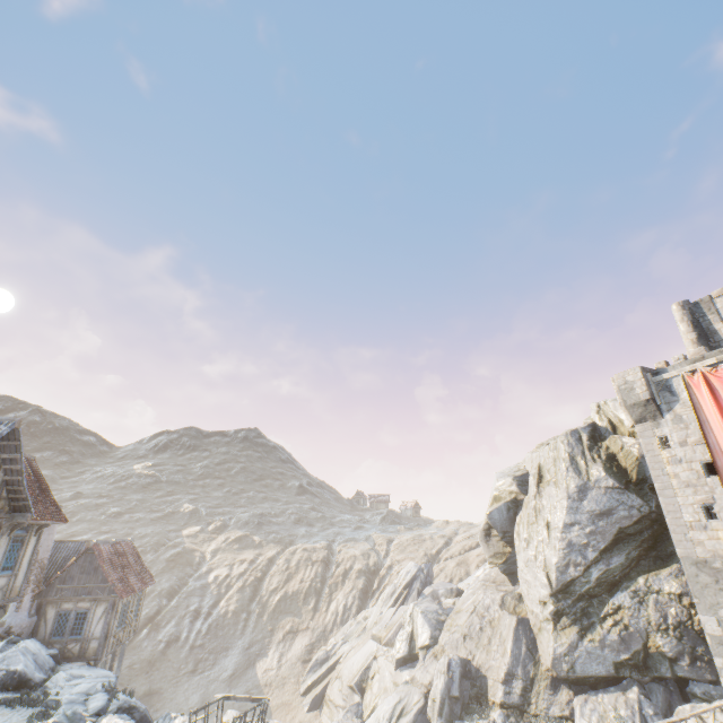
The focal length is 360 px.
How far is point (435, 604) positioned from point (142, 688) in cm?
2964

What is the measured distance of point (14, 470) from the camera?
12648 millimetres

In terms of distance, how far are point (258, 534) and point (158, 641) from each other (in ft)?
98.1

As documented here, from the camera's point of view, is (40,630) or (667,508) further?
(40,630)

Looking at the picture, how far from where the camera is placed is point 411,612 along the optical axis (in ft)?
109

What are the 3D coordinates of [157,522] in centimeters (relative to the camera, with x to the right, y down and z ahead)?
(-4015, 3170, 7119)

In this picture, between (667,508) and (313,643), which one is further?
(313,643)

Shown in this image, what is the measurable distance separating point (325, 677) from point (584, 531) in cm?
3044

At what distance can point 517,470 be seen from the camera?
110ft

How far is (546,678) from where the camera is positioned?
22.3 m

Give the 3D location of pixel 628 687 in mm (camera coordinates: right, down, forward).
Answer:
(13777, 16806, 18641)

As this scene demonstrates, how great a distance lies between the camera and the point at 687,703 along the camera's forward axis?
17.4 meters

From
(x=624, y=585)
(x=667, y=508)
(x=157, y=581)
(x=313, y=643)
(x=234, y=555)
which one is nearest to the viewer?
(x=667, y=508)

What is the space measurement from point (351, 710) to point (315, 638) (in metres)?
14.4

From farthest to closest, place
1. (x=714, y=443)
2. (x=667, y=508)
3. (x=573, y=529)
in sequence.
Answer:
(x=573, y=529) > (x=667, y=508) > (x=714, y=443)

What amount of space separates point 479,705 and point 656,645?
11.7 meters

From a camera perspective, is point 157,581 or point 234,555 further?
point 234,555

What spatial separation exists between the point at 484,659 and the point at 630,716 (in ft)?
32.9

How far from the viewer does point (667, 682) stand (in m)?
18.3

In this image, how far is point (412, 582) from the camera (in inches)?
1548

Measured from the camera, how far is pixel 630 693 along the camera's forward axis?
60.1 ft

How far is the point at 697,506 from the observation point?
1705 centimetres

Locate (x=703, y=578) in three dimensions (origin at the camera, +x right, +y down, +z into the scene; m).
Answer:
(15.52, 9.88, 16.42)
